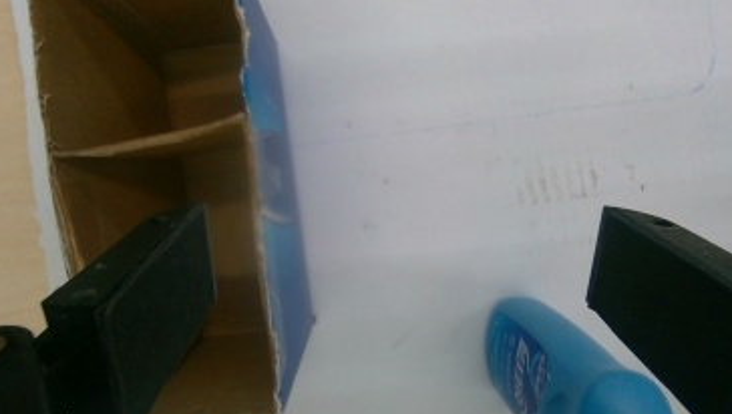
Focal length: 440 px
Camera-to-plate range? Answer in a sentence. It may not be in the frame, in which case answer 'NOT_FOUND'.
NOT_FOUND
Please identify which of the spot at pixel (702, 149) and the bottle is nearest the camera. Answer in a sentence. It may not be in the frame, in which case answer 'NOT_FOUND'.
In the comparison between the spot at pixel (702, 149) and the bottle, the closer to the camera is the bottle.
